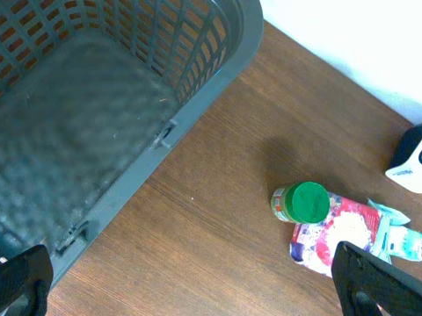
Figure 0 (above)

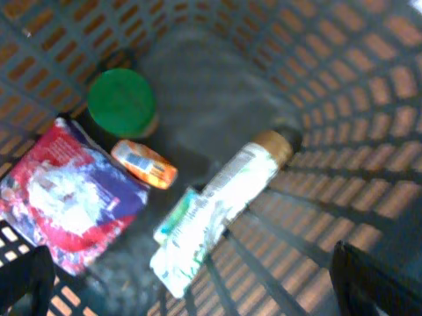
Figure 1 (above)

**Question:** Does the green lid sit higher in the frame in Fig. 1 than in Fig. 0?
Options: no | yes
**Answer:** yes

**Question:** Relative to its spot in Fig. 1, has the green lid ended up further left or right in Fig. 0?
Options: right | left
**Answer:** right

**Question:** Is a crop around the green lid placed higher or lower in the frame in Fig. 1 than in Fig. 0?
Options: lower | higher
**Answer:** higher

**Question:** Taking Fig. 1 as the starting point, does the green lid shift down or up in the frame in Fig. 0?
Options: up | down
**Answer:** down

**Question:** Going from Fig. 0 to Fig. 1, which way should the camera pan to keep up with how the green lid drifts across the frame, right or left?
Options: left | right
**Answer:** left

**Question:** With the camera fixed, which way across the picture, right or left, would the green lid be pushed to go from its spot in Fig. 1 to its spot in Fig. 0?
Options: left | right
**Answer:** right

